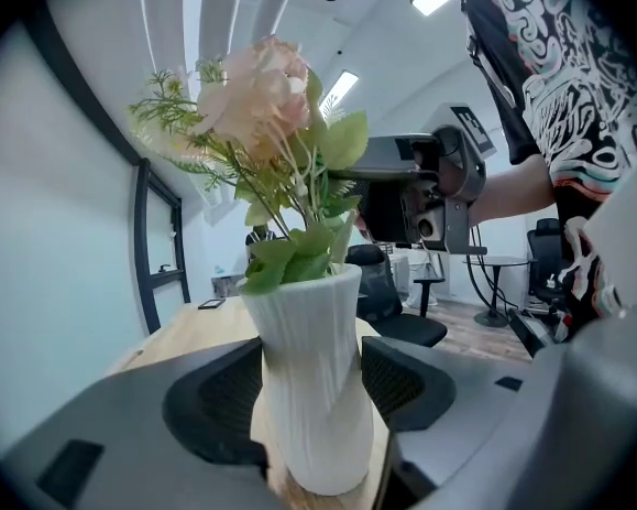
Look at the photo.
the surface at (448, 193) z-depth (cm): 12.1
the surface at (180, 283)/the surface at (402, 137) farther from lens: surface at (180, 283)
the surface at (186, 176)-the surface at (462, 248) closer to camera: surface at (462, 248)
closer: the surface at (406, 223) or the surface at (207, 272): surface at (406, 223)
